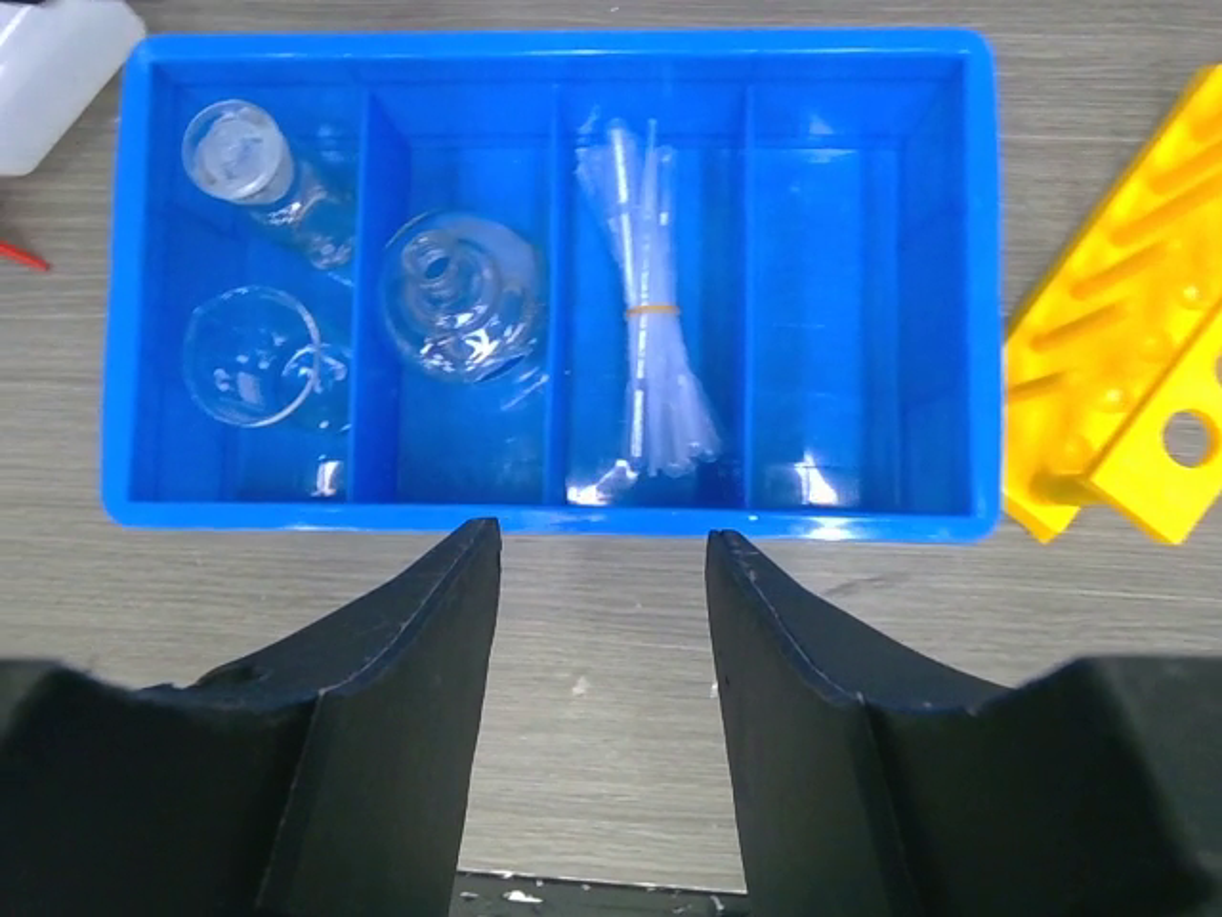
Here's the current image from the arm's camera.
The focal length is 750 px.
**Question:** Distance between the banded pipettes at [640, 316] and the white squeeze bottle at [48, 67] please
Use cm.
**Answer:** 30cm

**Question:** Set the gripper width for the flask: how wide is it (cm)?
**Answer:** 7cm

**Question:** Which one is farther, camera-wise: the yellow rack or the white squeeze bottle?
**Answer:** the white squeeze bottle

